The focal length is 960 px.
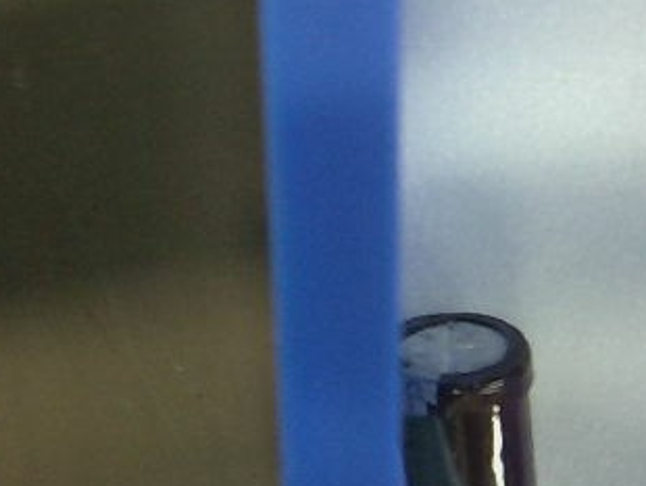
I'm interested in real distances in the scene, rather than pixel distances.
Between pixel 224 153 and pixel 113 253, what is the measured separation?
0.146ft

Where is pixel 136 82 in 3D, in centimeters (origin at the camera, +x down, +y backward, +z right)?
(-4.6, -27.0, -5.3)

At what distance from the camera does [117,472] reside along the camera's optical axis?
11.98 inches

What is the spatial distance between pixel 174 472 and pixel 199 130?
0.357 feet

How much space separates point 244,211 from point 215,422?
6.8 cm

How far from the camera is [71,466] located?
302mm

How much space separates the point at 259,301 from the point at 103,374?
0.173 ft

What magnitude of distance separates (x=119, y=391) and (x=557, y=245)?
13.9 centimetres

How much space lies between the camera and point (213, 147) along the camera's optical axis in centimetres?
27.8

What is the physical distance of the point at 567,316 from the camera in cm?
29.9

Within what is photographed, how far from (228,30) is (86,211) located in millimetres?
67

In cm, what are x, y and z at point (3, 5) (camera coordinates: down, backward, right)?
(-6.6, -26.0, -8.9)

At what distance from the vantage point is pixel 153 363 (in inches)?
11.62

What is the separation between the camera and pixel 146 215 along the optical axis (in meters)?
0.28

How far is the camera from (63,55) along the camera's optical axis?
26.6 cm

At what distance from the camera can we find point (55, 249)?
28.2cm

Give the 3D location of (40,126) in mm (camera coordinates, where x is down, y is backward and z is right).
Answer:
(-33, -271, -81)

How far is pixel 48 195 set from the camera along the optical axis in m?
0.28
